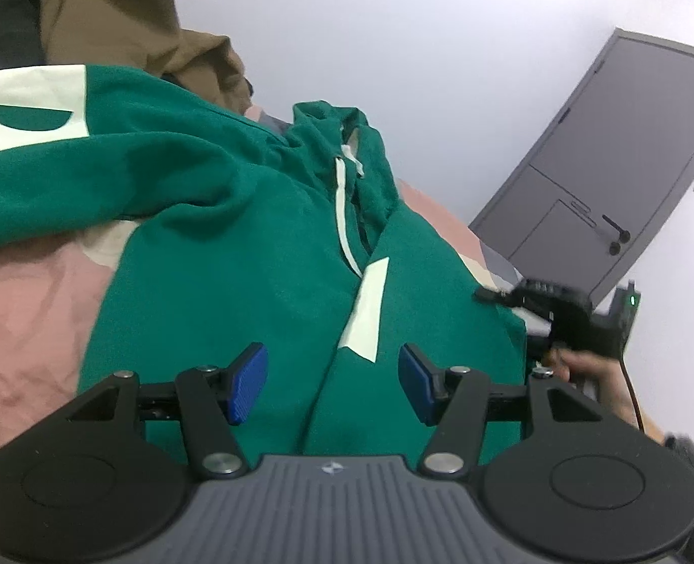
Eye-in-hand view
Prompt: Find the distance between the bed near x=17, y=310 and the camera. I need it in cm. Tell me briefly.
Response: Depth: 14.5 cm.

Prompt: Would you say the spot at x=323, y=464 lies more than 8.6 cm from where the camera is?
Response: No.

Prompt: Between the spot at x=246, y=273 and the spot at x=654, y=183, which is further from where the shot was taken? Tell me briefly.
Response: The spot at x=654, y=183 is farther.

